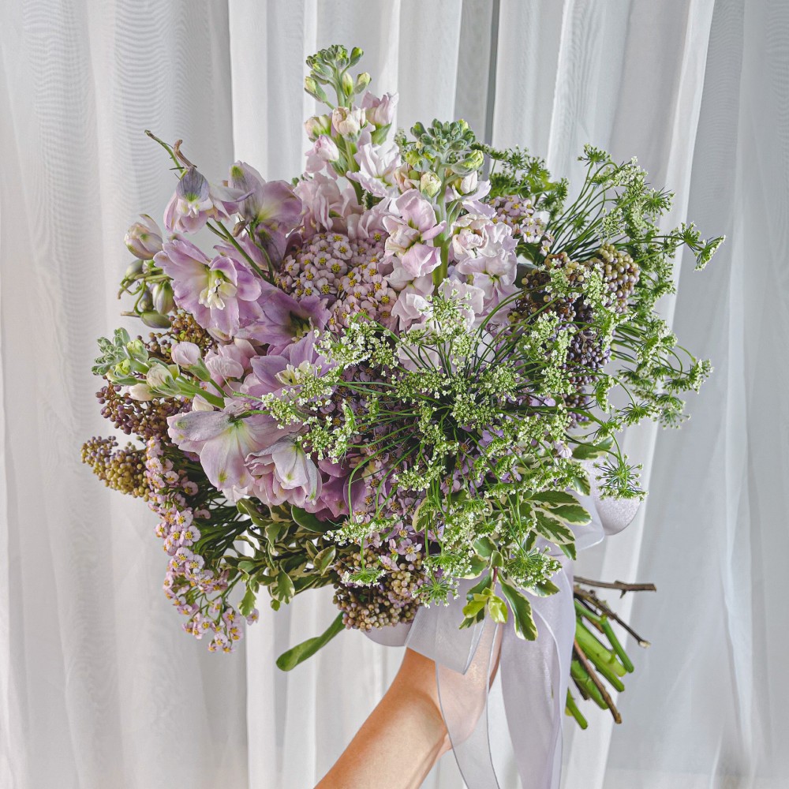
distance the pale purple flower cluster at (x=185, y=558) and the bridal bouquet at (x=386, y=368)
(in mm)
About 156 millimeters.
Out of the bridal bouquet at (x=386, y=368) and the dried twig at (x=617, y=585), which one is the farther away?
The dried twig is the more distant one.
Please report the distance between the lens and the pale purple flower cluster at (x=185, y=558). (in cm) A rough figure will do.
62 centimeters from the camera.
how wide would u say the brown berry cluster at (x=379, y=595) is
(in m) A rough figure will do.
Looks like 0.05 meters.
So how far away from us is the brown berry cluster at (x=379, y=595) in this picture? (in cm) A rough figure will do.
That's 65 centimeters.
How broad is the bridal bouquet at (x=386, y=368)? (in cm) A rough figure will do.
Roughly 37 centimeters.
